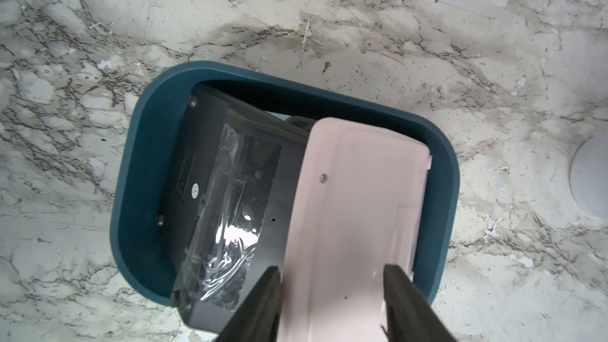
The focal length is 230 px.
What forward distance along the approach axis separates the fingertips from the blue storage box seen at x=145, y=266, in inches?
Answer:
Approx. 2.0 inches
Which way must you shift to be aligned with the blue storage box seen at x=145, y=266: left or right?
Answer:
Left
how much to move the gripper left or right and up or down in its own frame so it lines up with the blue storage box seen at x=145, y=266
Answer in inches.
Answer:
Left 5.2 inches, down 2.2 inches
